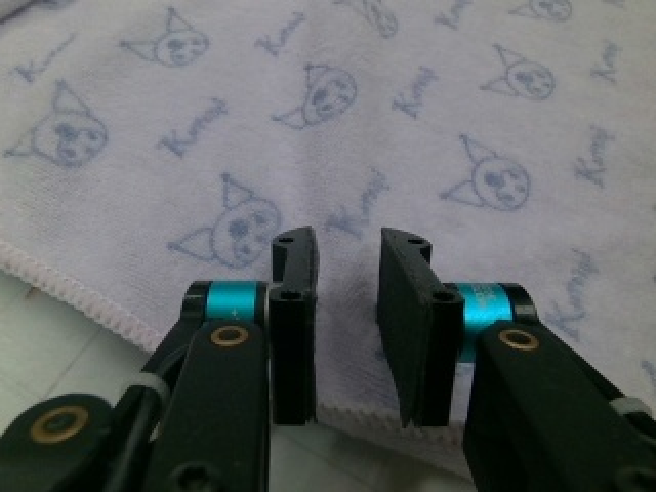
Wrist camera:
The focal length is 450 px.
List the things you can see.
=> Gripper, printed cloth, light surface
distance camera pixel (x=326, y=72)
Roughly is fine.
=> It's about 0.16 m away.
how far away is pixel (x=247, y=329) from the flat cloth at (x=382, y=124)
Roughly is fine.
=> Approximately 0.10 m.
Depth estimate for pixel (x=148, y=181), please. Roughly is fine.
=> That's 0.13 m.
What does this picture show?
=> A robot gripper with two open jaws is held over a pale cloth printed with cartoon faces and writing, lying on a light surface.
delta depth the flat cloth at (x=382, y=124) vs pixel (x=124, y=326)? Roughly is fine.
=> 0.05 m more distance.
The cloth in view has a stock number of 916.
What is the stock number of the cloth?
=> The cloth's stock number is 916.
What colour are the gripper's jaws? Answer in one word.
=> Black
